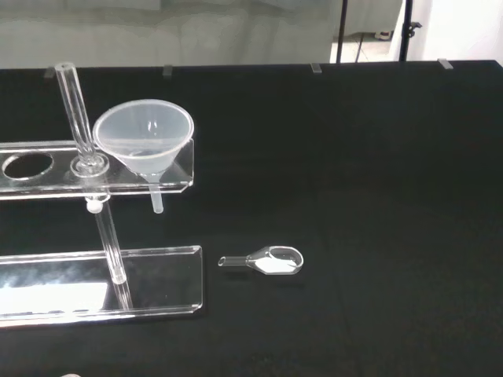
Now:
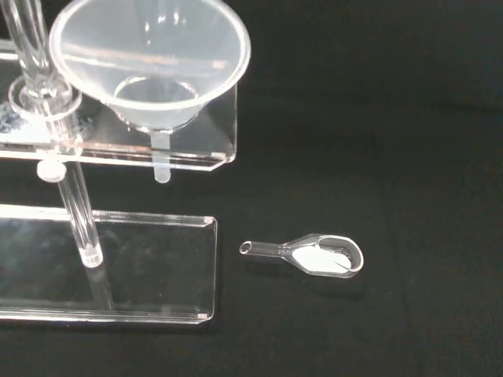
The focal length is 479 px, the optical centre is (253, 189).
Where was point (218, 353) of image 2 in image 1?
[206, 328]
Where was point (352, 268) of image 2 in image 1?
[296, 266]
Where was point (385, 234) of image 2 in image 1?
[321, 245]
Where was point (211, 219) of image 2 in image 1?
[198, 247]
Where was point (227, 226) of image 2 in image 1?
[209, 251]
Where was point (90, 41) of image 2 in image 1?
[112, 133]
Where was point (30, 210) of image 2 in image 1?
[75, 255]
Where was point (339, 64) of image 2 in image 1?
[286, 139]
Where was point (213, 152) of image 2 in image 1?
[181, 181]
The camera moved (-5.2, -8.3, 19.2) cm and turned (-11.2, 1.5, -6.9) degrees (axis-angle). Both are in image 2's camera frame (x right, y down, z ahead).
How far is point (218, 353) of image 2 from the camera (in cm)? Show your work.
Match in image 1: (206, 328)
Lens distortion: small
With the camera's turn undone = (206, 328) rotated by (11.2, -1.5, 6.9) degrees = (185, 224)
Disparity in y = 224 − 353 = -129 px
Pixels from centre = 224 − 189 = 35 px
Depth = (focal length × move down − pixels from centre × move ahead) ÷ disparity = (479 × (-8.3) − 35 × 19.2) ÷ (-129) = (-3975.7 − 672) ÷ (-129) = -4647.7 ÷ (-129) = 36.0 cm
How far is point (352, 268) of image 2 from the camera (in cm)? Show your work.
Match in image 1: (296, 266)
Lens distortion: small
With the camera's turn undone = (296, 266) rotated by (11.2, -1.5, 6.9) degrees = (279, 176)
Disparity in y = 176 − 268 = -92 px
Pixels from centre = 176 − 189 = -13 px
Depth = (focal length × move down − pixels from centre × move ahead) ÷ disparity = (479 × (-8.3) − (-13) × 19.2) ÷ (-92) = (-3975.7 − (-249.6)) ÷ (-92) = -3726.1 ÷ (-92) = 40.5 cm
